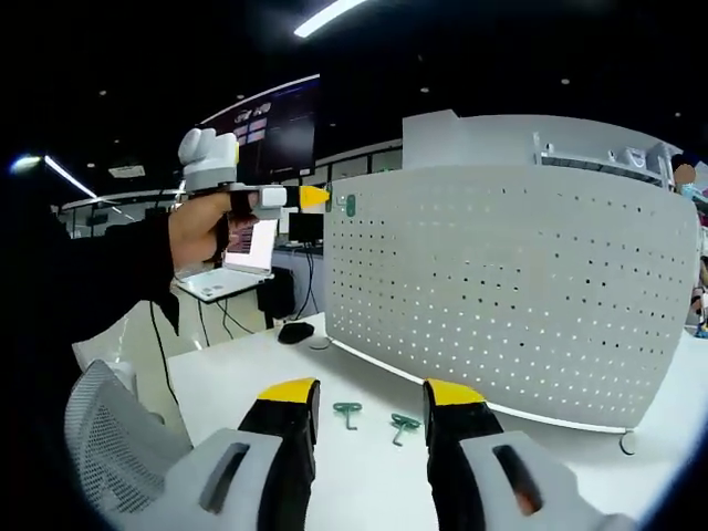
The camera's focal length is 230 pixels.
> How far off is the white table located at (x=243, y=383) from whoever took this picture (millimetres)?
About 355 mm.
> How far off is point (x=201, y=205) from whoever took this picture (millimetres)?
About 195 mm.
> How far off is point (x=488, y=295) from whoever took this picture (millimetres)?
About 297 mm.
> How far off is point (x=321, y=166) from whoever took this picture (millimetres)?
About 4666 mm.
